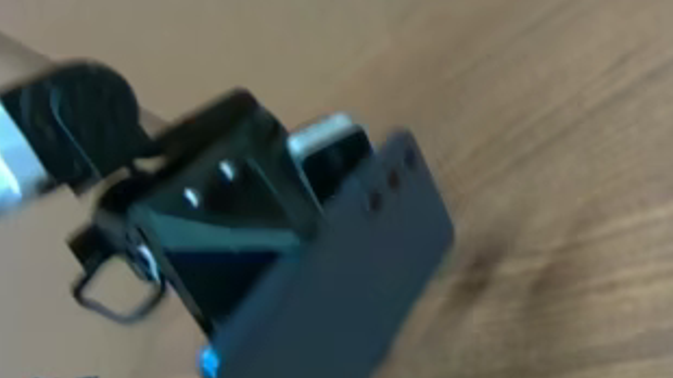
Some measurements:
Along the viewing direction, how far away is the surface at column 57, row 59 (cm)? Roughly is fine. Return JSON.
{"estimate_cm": 107}
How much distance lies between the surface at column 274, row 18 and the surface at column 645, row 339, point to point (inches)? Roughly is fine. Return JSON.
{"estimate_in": 26}
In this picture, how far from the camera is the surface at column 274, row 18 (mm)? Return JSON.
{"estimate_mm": 872}
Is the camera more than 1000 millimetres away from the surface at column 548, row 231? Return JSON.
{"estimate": false}
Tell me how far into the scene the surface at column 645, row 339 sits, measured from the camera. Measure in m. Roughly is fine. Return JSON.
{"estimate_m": 0.33}
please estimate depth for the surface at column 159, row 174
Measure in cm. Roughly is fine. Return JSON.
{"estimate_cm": 43}
